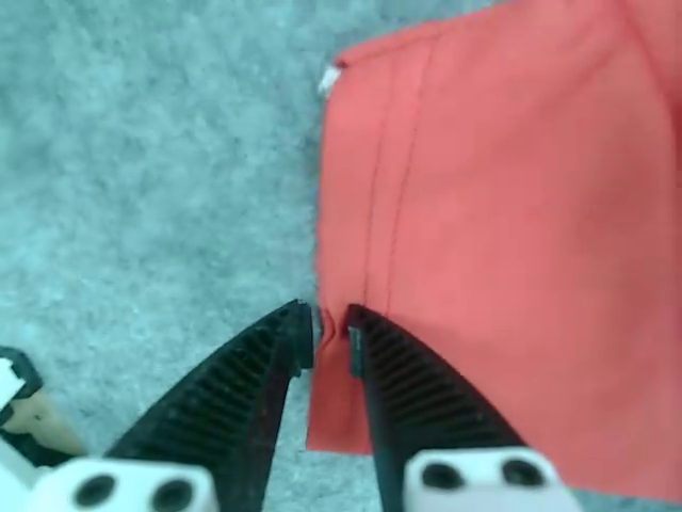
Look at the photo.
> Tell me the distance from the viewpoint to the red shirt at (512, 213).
0.107 m
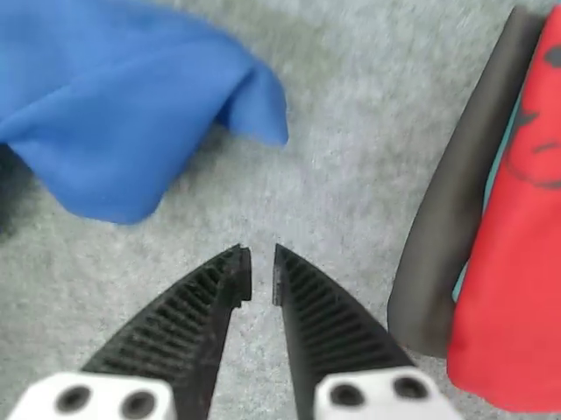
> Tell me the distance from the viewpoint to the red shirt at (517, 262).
0.148 m
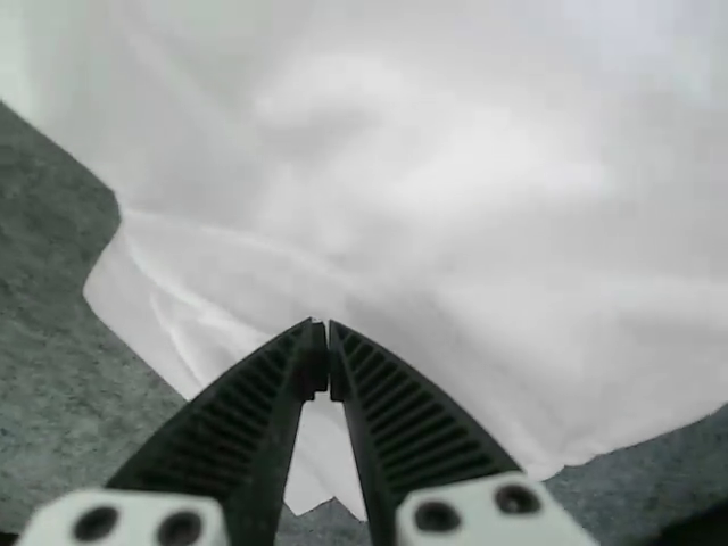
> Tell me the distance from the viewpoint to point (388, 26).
0.110 m
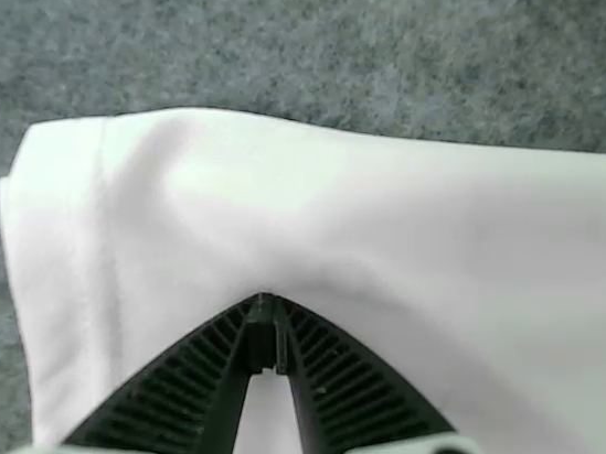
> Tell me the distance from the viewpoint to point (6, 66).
0.111 m
